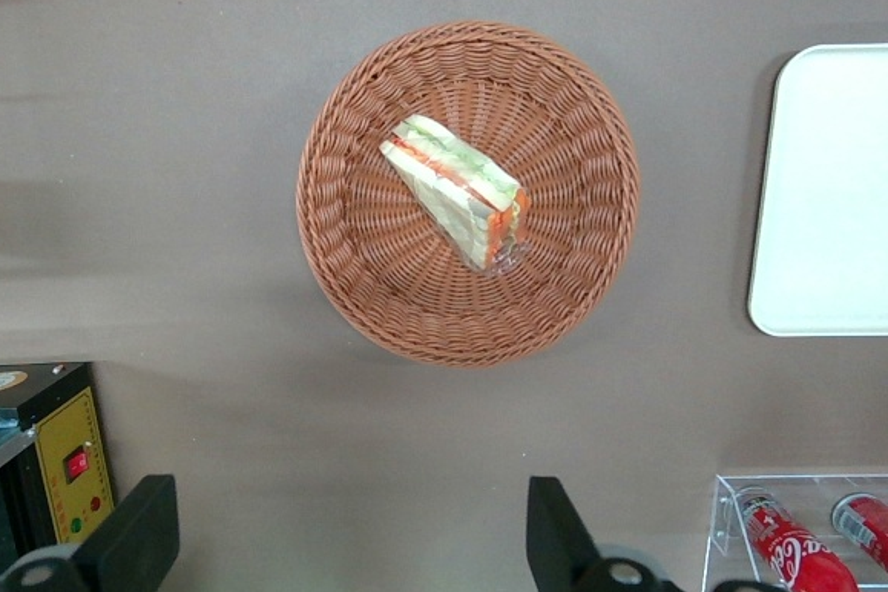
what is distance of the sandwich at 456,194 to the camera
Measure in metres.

0.45

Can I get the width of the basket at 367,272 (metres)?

0.29

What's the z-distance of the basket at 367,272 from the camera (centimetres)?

57

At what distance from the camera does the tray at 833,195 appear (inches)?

22

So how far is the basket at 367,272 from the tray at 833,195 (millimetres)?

441

